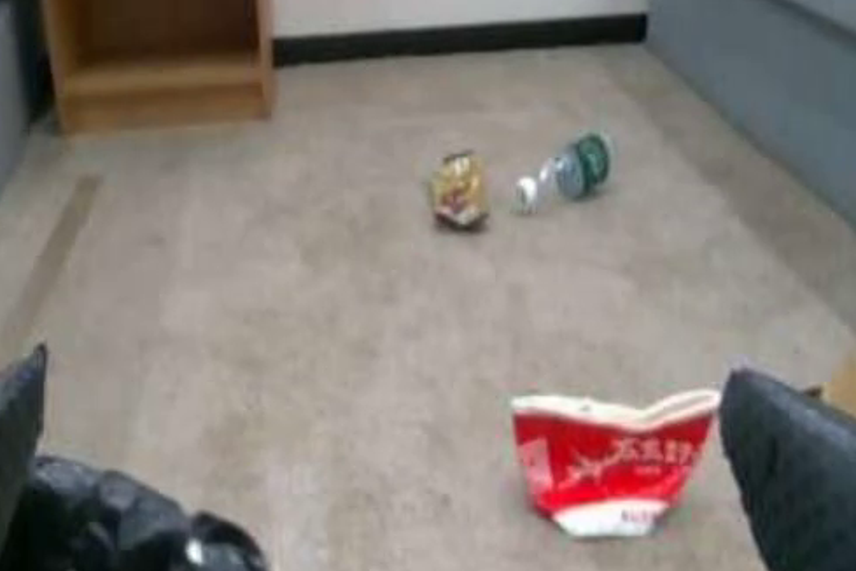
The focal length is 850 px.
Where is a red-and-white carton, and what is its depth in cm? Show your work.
Position in the image: (608, 459)
Edge pixels: (520, 468), (699, 462)
Apparent span = √((699 − 520)² + (468 − 462)²) = 179 px
Physical span ≈ 14.7 cm
Depth = focal length × physical span / apparent span = 850 × 14.7 / 179 = 69.8 cm
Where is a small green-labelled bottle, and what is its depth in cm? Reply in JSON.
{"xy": [569, 174], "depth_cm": 121.7}
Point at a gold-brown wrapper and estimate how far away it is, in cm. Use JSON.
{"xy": [456, 190], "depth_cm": 125.1}
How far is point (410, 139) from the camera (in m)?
1.485
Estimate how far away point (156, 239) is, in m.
1.216
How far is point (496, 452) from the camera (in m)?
0.799
